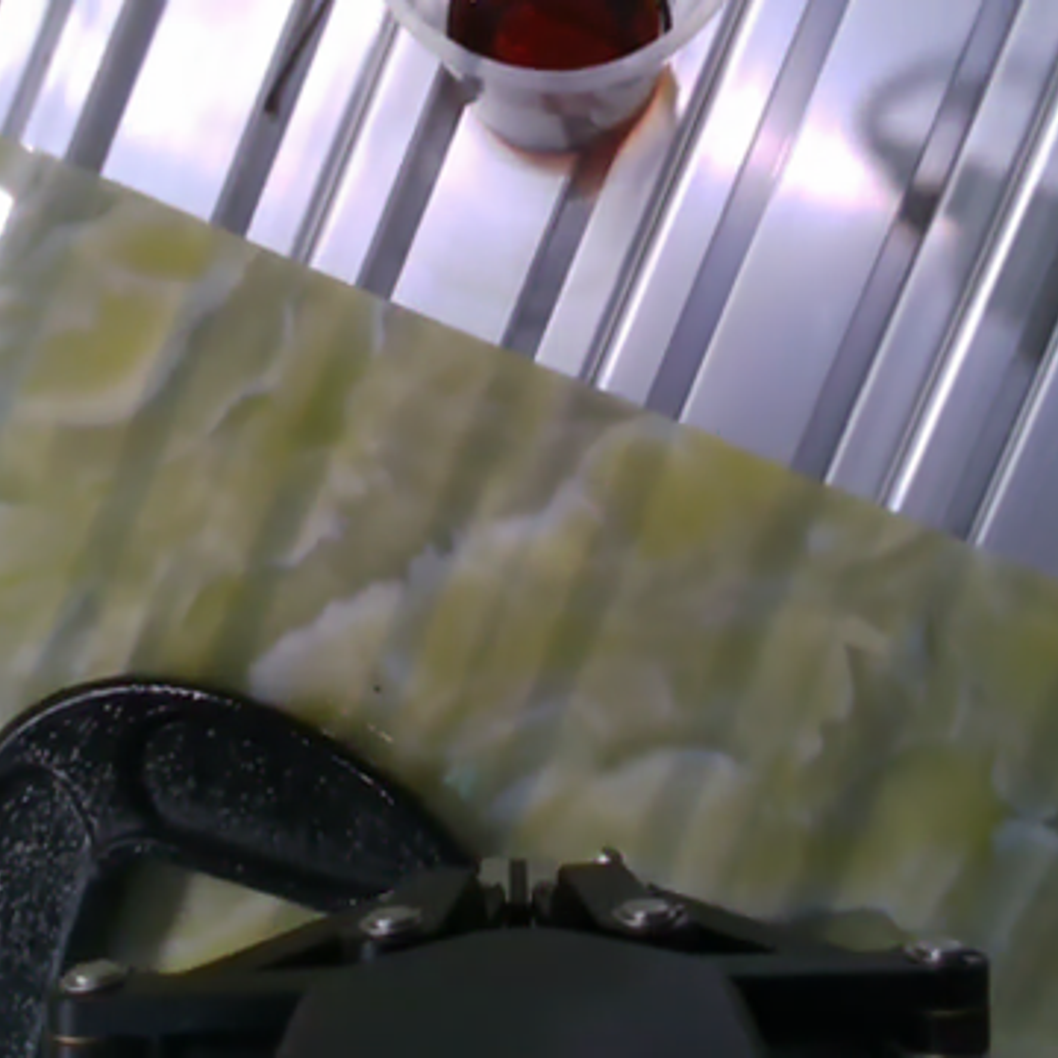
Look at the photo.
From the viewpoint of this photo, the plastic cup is 0.284 m away.
